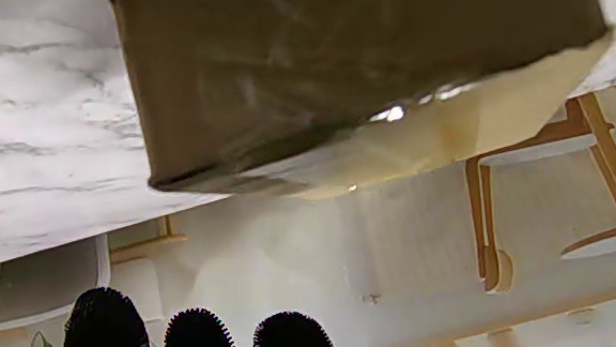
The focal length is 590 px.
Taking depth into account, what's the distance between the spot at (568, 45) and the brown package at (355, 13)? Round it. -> Best guess: 3cm.
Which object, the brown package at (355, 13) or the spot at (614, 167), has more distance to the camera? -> I'd go with the spot at (614, 167).
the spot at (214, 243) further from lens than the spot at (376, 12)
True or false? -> true
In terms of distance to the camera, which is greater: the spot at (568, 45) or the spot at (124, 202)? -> the spot at (124, 202)
